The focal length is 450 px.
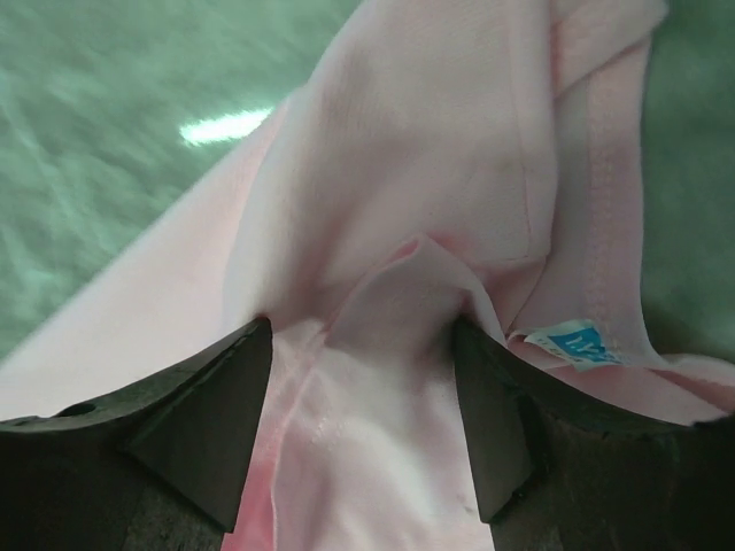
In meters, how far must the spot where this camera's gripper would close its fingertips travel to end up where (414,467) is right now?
0.054

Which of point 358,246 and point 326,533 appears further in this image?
point 326,533

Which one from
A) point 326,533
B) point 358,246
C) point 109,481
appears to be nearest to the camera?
point 109,481

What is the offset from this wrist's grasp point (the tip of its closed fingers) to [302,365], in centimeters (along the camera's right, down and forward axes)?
(-2.0, 1.3, 0.7)

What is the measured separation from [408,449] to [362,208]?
0.084 m

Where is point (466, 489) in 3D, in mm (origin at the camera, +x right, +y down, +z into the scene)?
(32, 76, 159)

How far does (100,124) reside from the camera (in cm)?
15.3

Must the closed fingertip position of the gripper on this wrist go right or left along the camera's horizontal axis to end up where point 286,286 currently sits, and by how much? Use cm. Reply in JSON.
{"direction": "left", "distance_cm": 2.3}

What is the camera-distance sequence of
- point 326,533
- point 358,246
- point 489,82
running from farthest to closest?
point 326,533, point 358,246, point 489,82

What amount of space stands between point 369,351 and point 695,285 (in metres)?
0.098

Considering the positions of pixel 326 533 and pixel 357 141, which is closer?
pixel 357 141

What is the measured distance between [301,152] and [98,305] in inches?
4.76

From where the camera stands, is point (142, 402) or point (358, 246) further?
point (358, 246)

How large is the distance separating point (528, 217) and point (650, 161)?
1.35 inches

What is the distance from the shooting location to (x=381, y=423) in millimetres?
155

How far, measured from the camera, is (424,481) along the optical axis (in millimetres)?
159

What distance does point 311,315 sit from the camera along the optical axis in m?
0.149

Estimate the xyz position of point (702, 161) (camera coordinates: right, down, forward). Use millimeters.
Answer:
(85, -29, 116)

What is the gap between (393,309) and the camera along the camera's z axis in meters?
0.138

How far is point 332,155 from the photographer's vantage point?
0.126 m

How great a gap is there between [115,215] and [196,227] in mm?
36

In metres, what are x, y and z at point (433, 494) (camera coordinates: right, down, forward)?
(0.020, 0.079, 0.160)

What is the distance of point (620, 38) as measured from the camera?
0.109 m

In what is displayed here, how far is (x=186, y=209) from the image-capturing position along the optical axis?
0.157m

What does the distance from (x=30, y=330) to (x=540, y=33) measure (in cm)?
23.5

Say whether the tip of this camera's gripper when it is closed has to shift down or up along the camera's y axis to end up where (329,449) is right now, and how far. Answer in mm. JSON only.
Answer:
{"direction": "down", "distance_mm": 47}

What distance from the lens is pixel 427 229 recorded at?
0.431 ft
